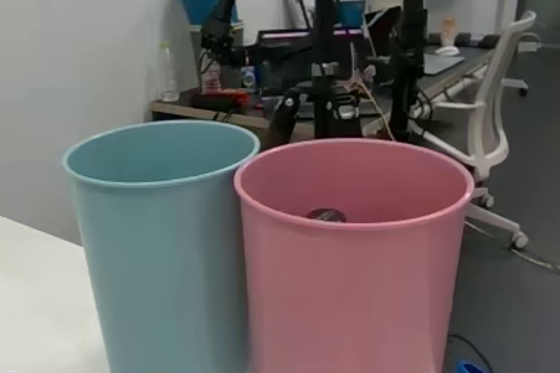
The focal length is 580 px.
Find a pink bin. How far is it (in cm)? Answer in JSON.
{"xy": [347, 353], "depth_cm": 38.3}
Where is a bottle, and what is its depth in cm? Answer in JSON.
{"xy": [168, 85], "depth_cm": 202.8}
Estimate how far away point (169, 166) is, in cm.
56.7
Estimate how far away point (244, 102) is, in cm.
187.0
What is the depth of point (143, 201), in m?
0.419
